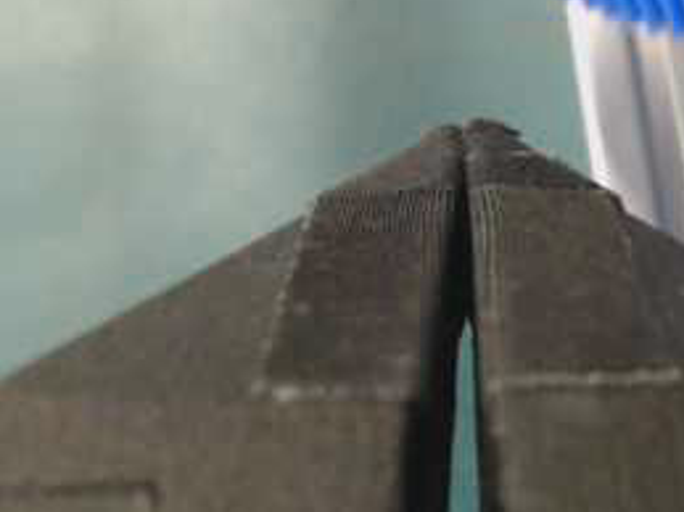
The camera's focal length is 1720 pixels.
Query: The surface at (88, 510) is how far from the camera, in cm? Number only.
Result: 8.4
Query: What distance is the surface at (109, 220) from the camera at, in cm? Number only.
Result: 40.3
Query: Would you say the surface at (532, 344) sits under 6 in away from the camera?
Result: Yes.
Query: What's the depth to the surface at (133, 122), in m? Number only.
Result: 0.413
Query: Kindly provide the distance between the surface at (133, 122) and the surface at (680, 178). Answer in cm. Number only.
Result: 13.3
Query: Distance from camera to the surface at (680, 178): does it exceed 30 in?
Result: No.
